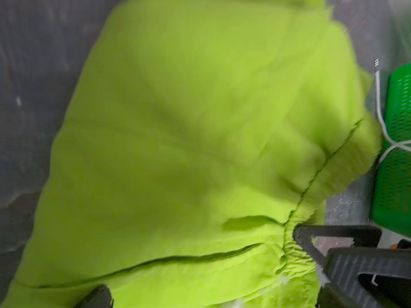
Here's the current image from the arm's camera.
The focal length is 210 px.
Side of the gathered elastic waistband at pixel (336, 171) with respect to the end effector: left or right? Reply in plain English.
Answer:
Relative to my fingers, the gathered elastic waistband at pixel (336, 171) is on my right.
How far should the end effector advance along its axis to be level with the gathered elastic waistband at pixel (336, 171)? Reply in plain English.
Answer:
For the fingertips to be even with the gathered elastic waistband at pixel (336, 171), the arm must advance 11.7 cm.
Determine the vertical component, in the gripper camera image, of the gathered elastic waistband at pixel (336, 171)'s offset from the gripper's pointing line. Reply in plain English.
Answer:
In the gripper frame, the vertical correction needed to align with the gathered elastic waistband at pixel (336, 171) is 0.8 cm up.
